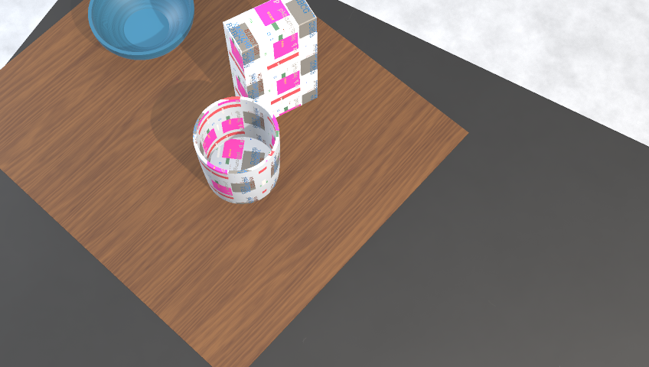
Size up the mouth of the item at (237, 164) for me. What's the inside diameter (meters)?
0.072 metres
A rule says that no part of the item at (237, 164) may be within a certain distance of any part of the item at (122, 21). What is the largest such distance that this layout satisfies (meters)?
0.102 metres
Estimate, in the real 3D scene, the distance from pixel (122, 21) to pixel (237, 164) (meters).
0.208 metres
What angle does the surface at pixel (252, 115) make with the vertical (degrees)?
2 degrees
